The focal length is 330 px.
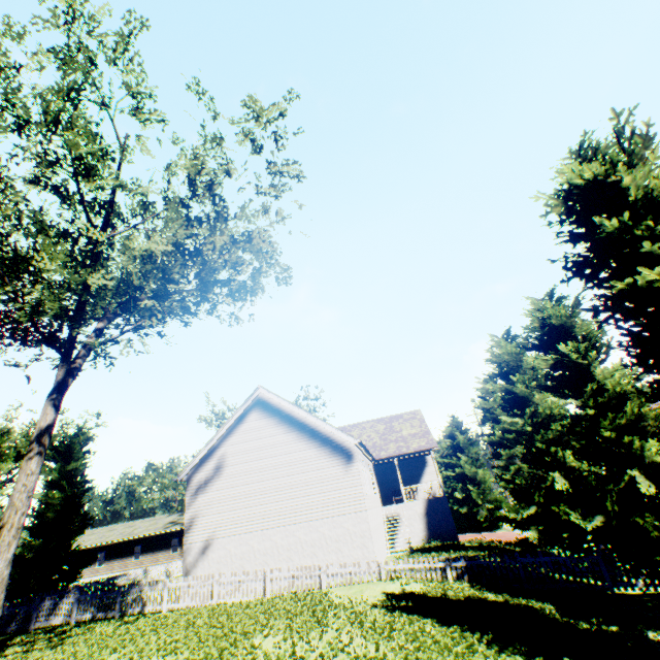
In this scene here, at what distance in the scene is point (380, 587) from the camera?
12.9 metres

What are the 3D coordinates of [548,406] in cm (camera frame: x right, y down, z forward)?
(1074, 378, 1625)

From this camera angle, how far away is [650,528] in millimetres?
8922

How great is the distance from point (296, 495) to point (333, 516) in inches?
89.0

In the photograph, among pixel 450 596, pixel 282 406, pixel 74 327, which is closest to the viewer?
pixel 450 596

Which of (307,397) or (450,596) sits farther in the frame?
(307,397)

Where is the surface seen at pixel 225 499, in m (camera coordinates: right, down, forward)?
(-5.89, 9.54, 18.56)

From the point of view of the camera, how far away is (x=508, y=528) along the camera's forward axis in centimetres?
3294

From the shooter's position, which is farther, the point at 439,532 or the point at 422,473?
the point at 422,473

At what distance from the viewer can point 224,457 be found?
64.6 feet

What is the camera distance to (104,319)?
16.1 meters

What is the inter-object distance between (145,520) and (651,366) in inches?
2224

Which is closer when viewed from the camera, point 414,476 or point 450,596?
point 450,596

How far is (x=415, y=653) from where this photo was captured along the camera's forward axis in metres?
7.49

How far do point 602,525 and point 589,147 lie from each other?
1150cm

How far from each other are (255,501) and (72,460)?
17297 millimetres

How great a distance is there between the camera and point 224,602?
14859 millimetres

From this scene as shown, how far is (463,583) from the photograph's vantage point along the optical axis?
12.8m

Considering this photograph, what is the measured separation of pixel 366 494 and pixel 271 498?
524 cm

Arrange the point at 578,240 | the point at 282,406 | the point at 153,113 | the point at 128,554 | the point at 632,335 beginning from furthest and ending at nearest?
the point at 128,554 → the point at 282,406 → the point at 153,113 → the point at 578,240 → the point at 632,335

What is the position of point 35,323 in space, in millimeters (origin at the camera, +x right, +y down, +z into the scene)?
(-10999, -250, 12328)

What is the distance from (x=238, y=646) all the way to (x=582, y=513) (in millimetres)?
14537

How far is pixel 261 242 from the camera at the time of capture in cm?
1428
